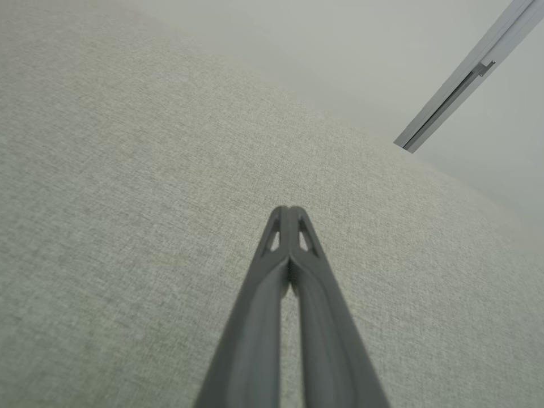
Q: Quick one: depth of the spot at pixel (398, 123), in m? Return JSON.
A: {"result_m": 0.664}
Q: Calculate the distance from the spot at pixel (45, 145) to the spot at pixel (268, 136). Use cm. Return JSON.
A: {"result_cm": 16.7}
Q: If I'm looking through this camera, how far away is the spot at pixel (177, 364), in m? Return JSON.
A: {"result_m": 0.133}
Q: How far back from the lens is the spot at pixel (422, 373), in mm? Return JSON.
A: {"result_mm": 169}
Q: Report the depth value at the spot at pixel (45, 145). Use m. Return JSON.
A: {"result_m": 0.178}
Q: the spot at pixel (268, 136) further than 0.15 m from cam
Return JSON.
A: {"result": true}
